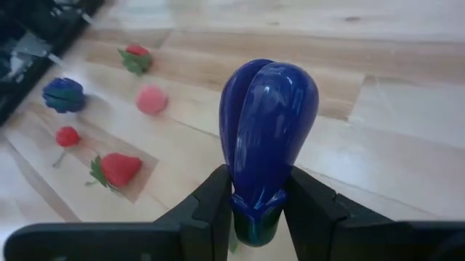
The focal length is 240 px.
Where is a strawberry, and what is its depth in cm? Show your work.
Pixel: (115, 169)
Opposite edges: (113, 187), (117, 153)
Size in pixels = √((117 − 113)² + (187 − 153)²) = 34 px
Physical size ≈ 3.2 cm
Depth = focal length × physical size / size in pixels = 240 × 3.2 / 34 = 22.6 cm
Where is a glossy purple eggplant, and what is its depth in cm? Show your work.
Pixel: (275, 95)
Opposite edges: (232, 209), (283, 63)
Size in pixels = √((283 − 232)² + (209 − 63)²) = 155 px
Physical size ≈ 5.7 cm
Depth = focal length × physical size / size in pixels = 240 × 5.7 / 155 = 8.8 cm
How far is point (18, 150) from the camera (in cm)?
36.6
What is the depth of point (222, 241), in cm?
7.3
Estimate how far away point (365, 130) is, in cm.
16.4
